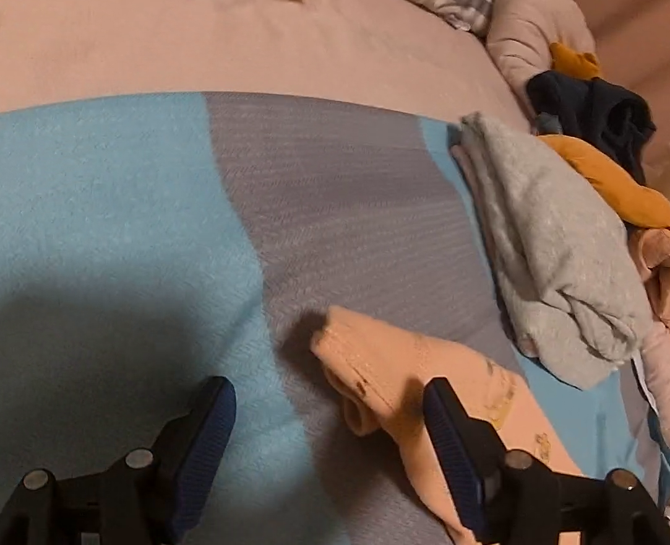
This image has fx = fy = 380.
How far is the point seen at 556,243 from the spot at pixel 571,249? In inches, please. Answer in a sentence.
The 3D distance between the point seen at 556,243 and the spot at pixel 571,249 comes to 0.5 in.
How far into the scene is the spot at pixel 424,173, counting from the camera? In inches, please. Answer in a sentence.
The spot at pixel 424,173 is at a depth of 9.2 in.
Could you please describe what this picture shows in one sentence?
A two-jawed black gripper is held over a bed or similar soft surface with a patterned cover, with a piece of cloth by its jaws and more folded and bundled fabric items to the right.
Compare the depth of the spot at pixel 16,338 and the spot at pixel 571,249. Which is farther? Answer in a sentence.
Of the spot at pixel 16,338 and the spot at pixel 571,249, the camera is farther from the spot at pixel 571,249.
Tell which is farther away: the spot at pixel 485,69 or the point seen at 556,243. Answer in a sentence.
Between the point seen at 556,243 and the spot at pixel 485,69, the one that lies farther from the camera is the spot at pixel 485,69.
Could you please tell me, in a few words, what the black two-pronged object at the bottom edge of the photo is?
A robot's or hand-held gripper
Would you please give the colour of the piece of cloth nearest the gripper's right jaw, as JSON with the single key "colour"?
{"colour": "orange"}
